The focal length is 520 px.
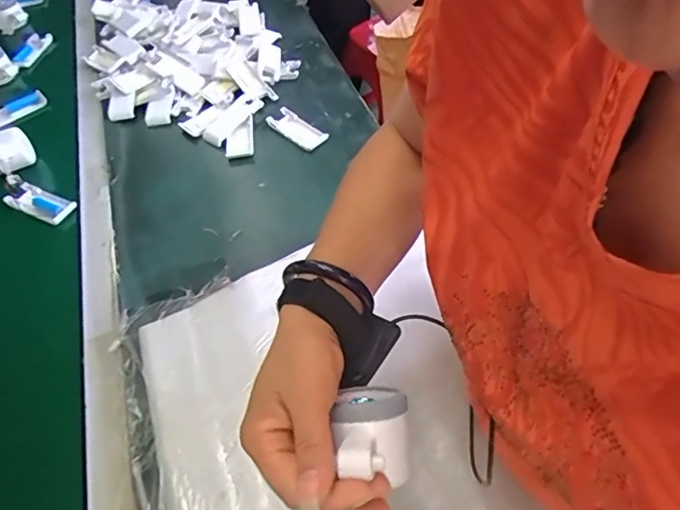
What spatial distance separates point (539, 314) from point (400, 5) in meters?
0.964

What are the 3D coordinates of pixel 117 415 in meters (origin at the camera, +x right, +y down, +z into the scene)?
(-0.227, 0.162, 0.549)

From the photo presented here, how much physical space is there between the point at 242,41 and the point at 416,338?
0.672 m

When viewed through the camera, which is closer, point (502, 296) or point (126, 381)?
point (502, 296)

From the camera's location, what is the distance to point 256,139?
798 mm

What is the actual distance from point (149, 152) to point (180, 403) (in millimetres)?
428

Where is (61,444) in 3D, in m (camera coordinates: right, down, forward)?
(-0.574, 0.390, 1.118)

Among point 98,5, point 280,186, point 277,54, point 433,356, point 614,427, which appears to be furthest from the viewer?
point 98,5

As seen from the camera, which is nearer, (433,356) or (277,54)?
(433,356)

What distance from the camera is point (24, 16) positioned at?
1.059 m

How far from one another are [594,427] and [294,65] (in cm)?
79.7

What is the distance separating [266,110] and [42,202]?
350mm

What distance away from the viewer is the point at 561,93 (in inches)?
8.84

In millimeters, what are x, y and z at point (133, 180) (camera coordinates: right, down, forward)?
(-301, -111, 767)

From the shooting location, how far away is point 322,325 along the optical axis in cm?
35.0

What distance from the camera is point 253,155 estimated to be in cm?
78.2

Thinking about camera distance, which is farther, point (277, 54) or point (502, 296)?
point (277, 54)

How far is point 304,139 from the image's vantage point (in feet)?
2.575

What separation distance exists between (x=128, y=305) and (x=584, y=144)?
554 millimetres

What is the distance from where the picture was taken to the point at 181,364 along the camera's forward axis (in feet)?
1.857

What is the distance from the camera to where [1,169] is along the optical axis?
0.764m

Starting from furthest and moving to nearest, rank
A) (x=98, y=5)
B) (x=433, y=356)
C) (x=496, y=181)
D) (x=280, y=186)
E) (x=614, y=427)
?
(x=98, y=5)
(x=280, y=186)
(x=433, y=356)
(x=496, y=181)
(x=614, y=427)

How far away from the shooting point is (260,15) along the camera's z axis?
3.250ft
